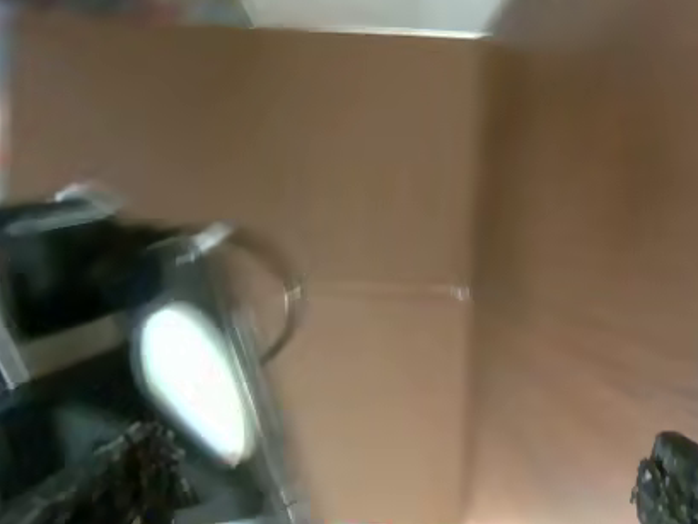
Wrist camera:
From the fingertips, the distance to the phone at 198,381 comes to 0.099 metres.
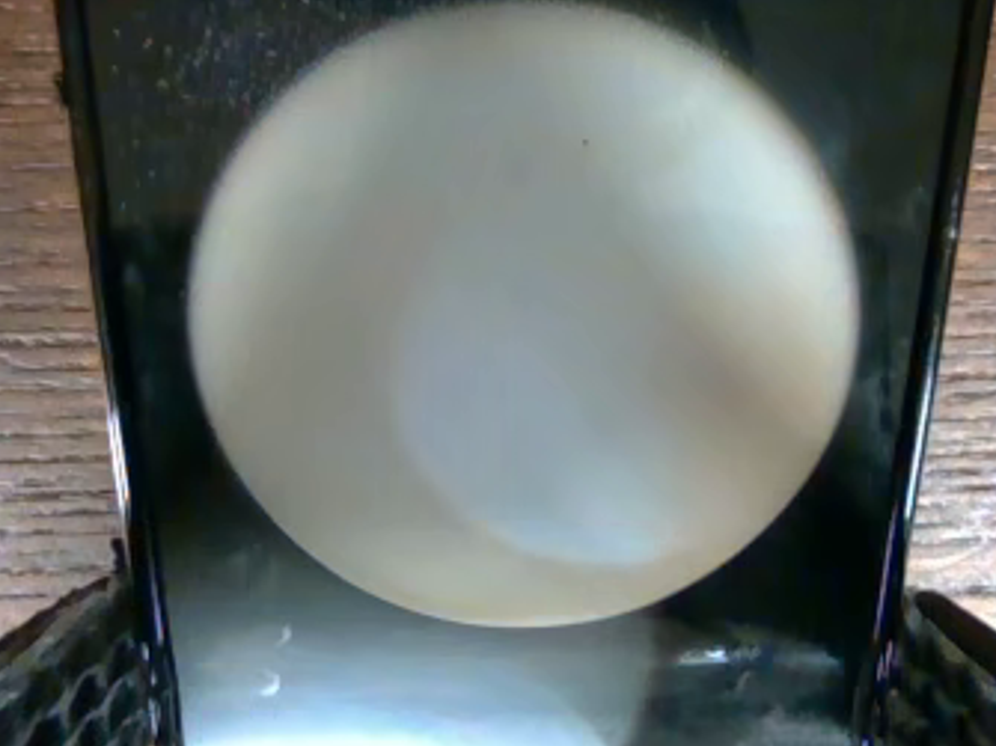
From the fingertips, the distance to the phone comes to 0.029 metres.
